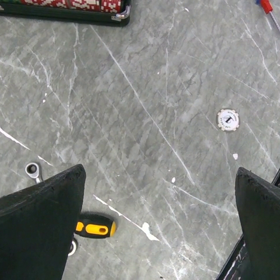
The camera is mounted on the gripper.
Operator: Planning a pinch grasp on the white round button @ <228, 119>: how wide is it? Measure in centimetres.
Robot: 3.8 centimeters
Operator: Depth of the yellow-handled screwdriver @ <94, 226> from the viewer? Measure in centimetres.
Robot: 32.8 centimeters
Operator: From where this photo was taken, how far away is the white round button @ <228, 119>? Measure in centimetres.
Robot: 40.7 centimeters
